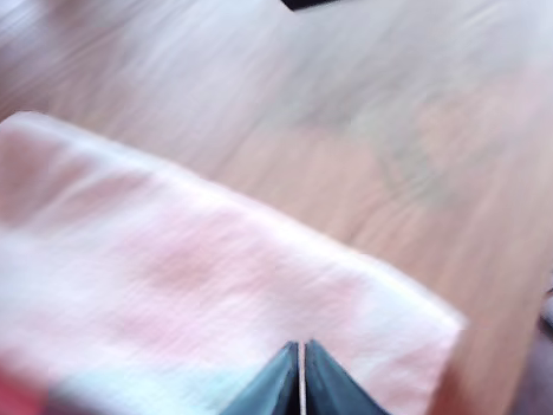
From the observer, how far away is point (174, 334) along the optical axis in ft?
0.720

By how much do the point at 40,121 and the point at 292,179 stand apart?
14.4cm

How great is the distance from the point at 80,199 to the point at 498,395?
0.215 m

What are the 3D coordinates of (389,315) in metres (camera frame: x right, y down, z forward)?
(0.047, 0.044, 0.217)

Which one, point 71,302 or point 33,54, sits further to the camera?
point 33,54

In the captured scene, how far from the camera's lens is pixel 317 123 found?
1.024 ft

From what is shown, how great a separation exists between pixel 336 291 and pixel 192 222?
0.248 ft

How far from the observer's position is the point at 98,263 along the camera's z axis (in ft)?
0.784

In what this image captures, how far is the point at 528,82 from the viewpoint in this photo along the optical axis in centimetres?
33.9

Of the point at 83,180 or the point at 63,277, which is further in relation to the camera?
the point at 83,180

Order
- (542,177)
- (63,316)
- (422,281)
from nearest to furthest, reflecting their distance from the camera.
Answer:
(63,316) → (422,281) → (542,177)

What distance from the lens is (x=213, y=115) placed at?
1.026ft

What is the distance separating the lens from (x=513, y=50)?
1.166 ft

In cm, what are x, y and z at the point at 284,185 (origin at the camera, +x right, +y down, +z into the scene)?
(0.4, -1.2, 28.5)

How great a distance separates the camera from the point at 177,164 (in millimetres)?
290

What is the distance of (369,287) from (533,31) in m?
0.247

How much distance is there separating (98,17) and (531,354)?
1.053 feet

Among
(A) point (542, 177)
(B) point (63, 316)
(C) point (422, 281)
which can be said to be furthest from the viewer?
(A) point (542, 177)

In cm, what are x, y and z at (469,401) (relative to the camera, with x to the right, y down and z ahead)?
(8.2, 8.2, 22.2)

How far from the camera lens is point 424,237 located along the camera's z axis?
27.0 centimetres

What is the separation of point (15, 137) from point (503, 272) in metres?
0.263

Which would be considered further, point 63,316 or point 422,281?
point 422,281

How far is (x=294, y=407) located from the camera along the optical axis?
0.355 ft
